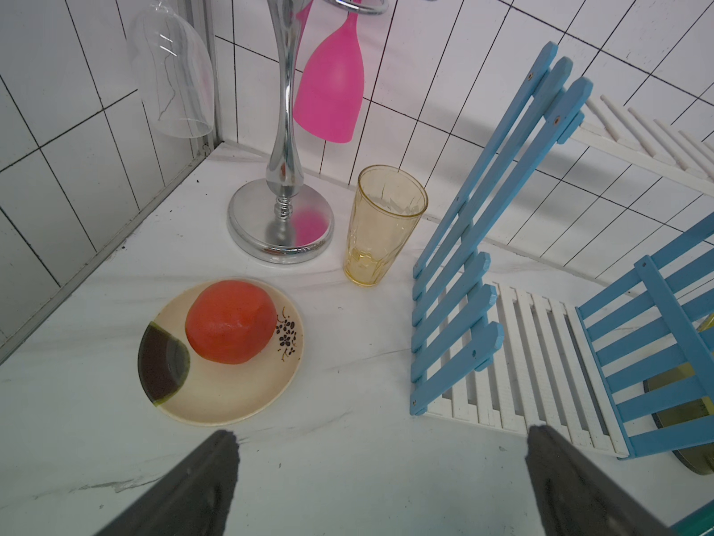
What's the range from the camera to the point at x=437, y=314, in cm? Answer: about 33.7cm
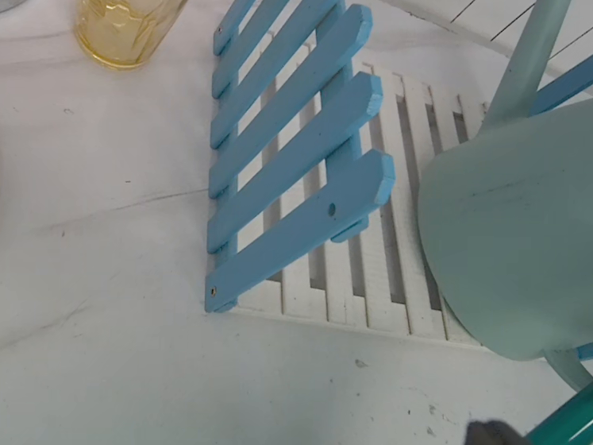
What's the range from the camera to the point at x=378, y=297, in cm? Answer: about 39.1cm
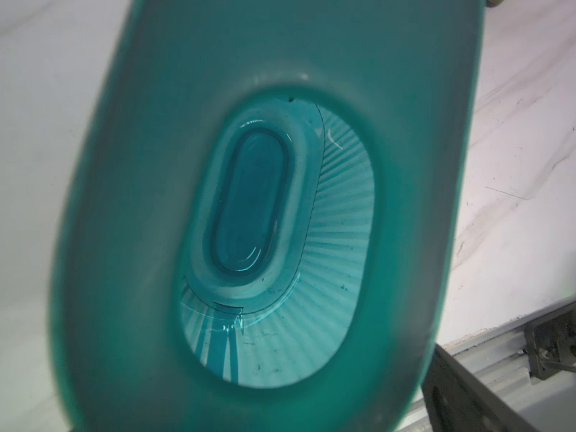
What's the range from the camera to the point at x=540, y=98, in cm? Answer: about 35.0cm
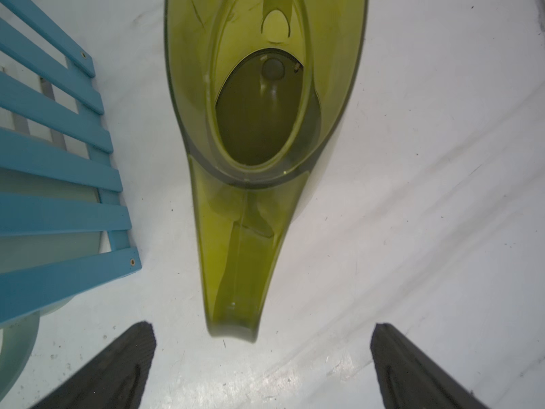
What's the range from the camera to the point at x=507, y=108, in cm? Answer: about 23.3cm
